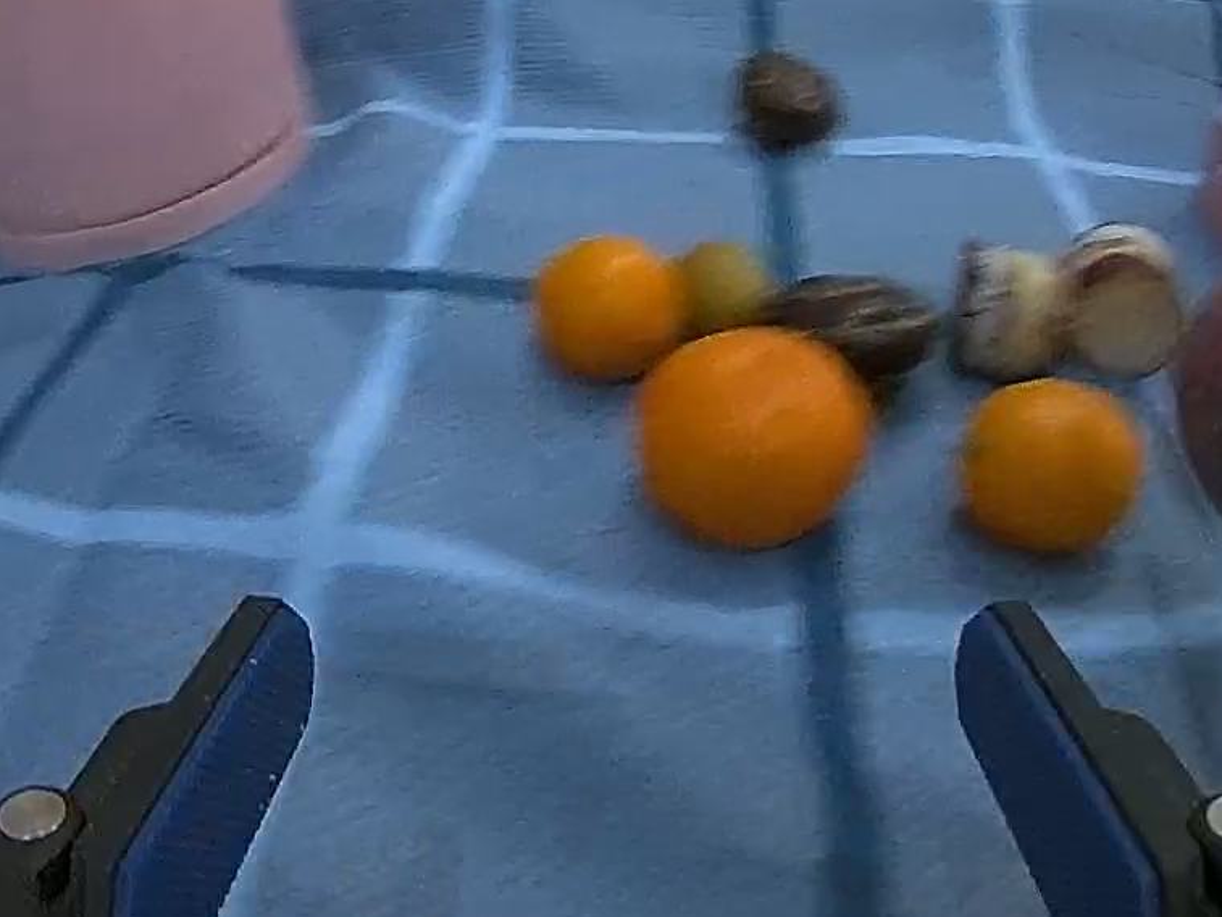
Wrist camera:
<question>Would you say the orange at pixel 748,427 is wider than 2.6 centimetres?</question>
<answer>Yes.</answer>
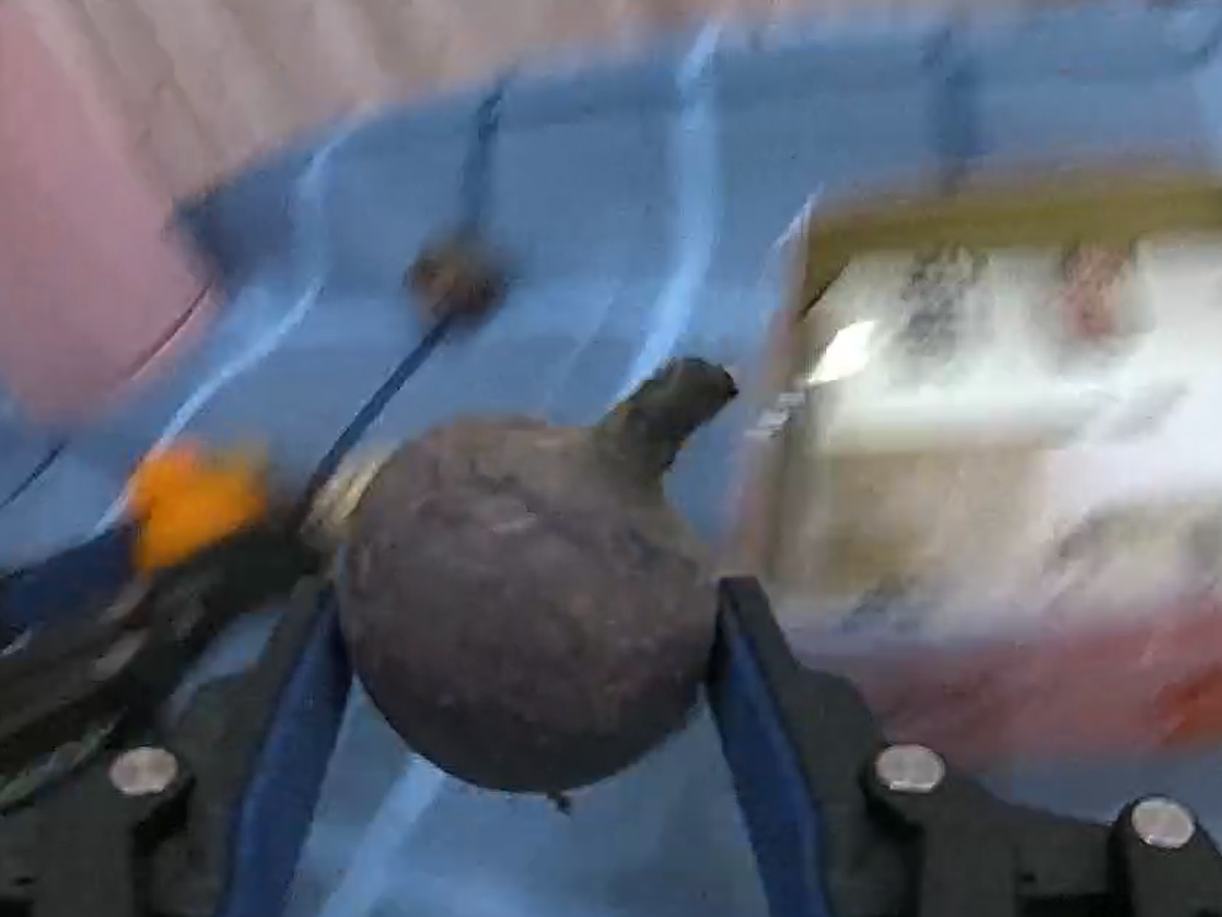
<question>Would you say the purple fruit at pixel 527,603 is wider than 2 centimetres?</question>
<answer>Yes.</answer>
